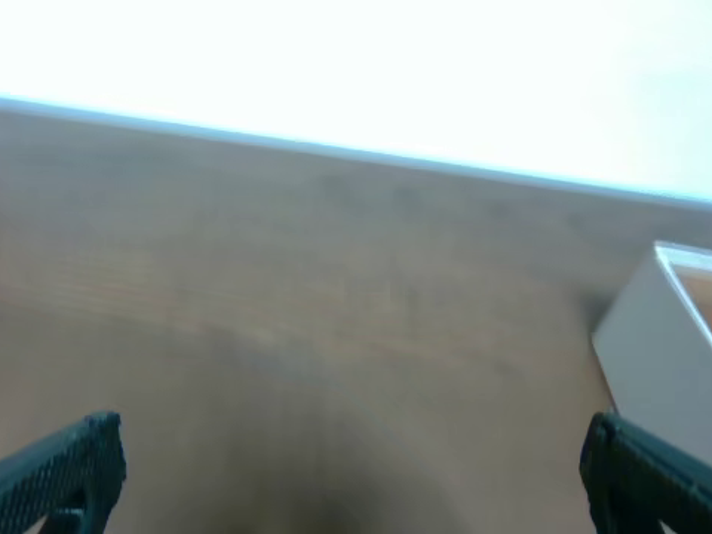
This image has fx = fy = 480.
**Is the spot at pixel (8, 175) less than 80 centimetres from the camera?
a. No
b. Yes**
b

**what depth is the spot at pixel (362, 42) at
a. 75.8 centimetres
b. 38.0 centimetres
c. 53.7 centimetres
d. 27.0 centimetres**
c

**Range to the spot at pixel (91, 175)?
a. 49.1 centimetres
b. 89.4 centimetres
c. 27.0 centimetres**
a

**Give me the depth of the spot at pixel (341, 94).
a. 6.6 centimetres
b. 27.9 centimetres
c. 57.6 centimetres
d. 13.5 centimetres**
c

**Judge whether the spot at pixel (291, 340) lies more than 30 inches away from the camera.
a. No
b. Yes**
a

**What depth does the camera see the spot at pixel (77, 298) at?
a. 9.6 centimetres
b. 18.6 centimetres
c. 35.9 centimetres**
c

